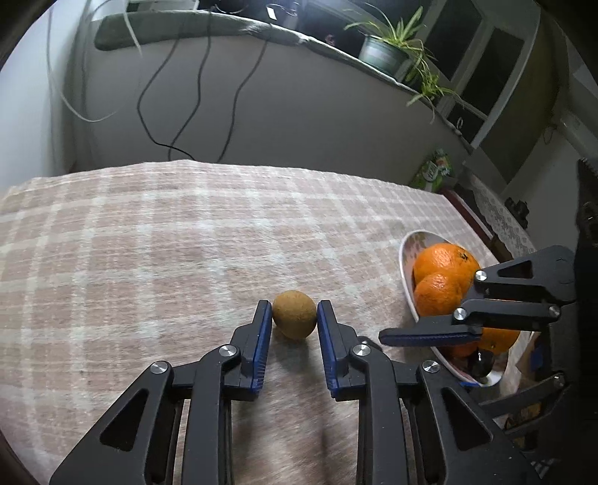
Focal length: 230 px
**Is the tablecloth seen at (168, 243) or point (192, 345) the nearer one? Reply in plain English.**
That would be point (192, 345).

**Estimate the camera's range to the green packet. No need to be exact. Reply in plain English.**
The green packet sits about 32 in away.

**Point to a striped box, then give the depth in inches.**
I can't spot any striped box.

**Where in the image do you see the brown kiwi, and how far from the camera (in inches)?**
(293, 314), 5 in

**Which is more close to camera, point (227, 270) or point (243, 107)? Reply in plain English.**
Point (227, 270) sits closer.

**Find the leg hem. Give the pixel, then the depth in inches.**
I don't see the leg hem anywhere in the frame.

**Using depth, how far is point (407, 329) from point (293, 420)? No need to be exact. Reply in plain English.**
3 in or so.

